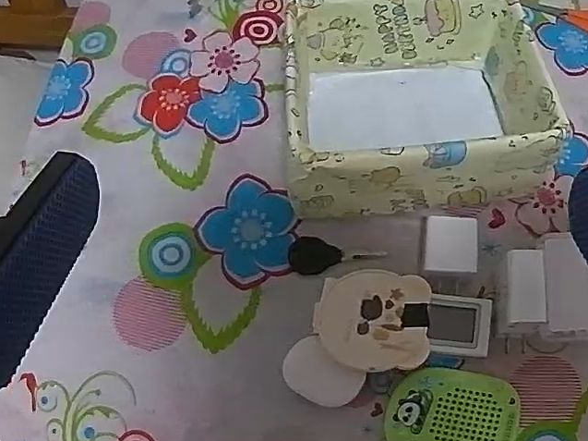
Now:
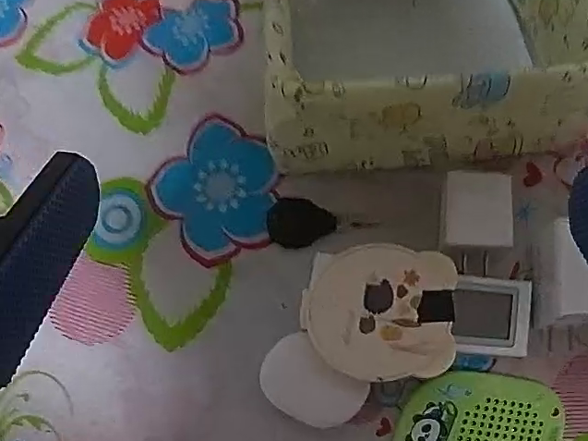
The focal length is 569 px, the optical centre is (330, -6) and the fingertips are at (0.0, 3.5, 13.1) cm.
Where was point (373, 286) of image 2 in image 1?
[367, 300]
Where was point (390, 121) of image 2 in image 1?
[379, 180]
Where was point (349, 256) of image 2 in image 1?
[349, 279]
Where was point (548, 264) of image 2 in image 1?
[505, 287]
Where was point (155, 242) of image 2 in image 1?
[202, 272]
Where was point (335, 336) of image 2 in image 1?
[339, 338]
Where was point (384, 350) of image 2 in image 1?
[376, 348]
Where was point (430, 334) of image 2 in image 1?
[410, 336]
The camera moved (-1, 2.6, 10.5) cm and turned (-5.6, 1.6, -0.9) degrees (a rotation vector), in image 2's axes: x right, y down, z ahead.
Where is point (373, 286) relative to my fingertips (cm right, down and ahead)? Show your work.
In image 1: (367, 300)
Lens distortion: too large to triangulate
Depth by eye ≈ 26.4 cm
Right of the camera ≈ 2.2 cm
Down from the camera ≈ 14.9 cm
Offset = (right, down, depth) - fingertips = (2.2, 14.9, 26.4) - (0.0, 3.5, 13.1) = (2.2, 11.4, 13.3) cm
Between the fingers? no
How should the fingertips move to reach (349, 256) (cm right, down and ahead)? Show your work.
In image 1: (349, 279)
Lens distortion: too large to triangulate
Depth by eye ≈ 27.6 cm
Right of the camera ≈ 1.0 cm
Down from the camera ≈ 13.7 cm
Offset = (right, down, depth) - fingertips = (1.0, 13.7, 27.6) - (0.0, 3.5, 13.1) = (1.0, 10.2, 14.5) cm
Between the fingers? no
